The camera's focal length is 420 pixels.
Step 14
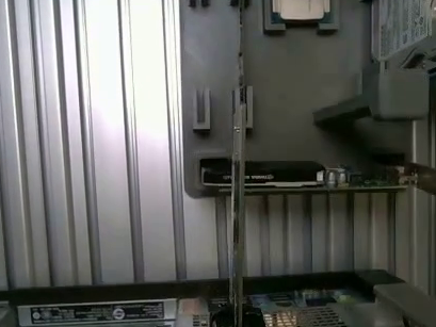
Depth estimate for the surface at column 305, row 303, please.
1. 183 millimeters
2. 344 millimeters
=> 2. 344 millimeters
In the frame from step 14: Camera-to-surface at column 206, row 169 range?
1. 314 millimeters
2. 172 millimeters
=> 1. 314 millimeters
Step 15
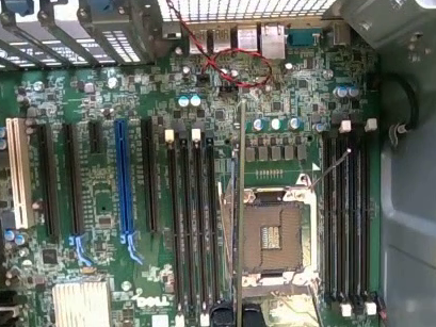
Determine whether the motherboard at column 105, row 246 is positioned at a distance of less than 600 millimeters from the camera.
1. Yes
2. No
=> 1. Yes
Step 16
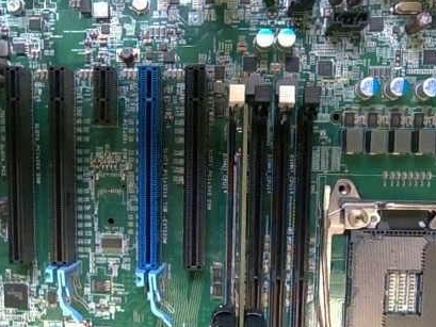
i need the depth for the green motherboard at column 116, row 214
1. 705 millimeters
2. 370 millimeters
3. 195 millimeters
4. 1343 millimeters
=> 3. 195 millimeters
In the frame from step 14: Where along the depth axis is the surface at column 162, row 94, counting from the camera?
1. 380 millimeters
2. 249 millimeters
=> 1. 380 millimeters
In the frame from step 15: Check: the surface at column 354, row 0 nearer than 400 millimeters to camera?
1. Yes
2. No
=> 1. Yes
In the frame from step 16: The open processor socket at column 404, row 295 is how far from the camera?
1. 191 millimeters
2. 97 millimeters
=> 1. 191 millimeters
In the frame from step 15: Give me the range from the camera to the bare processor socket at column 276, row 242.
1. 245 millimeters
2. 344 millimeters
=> 2. 344 millimeters
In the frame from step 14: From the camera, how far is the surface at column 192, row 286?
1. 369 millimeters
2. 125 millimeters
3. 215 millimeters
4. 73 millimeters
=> 1. 369 millimeters
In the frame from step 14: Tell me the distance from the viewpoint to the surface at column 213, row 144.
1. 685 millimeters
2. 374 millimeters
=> 2. 374 millimeters
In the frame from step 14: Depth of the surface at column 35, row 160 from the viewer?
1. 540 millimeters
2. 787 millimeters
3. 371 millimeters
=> 3. 371 millimeters
